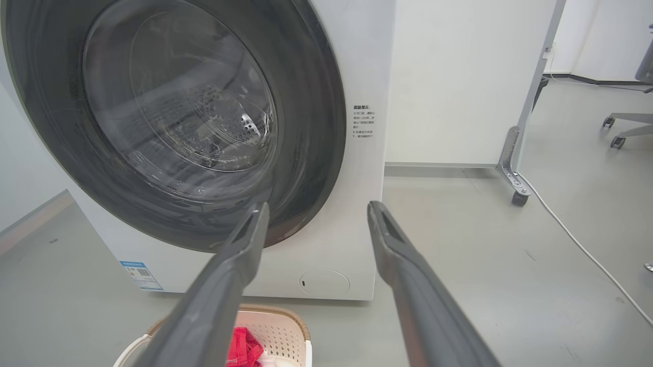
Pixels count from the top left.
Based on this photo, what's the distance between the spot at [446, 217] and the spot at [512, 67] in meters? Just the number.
0.559
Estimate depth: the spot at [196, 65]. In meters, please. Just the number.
0.366
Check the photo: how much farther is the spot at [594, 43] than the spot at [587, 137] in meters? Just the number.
0.652
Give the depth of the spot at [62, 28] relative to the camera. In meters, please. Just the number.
0.306
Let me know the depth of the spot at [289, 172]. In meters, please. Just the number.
0.397
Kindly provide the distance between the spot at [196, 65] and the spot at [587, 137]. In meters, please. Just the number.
2.031
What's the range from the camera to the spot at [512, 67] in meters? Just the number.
0.820
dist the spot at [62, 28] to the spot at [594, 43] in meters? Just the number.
3.465
